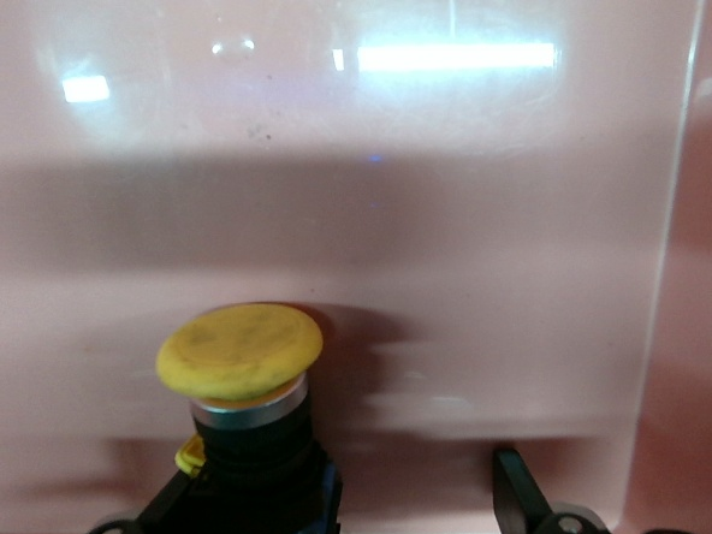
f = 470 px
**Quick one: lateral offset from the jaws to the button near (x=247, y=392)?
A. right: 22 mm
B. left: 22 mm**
B

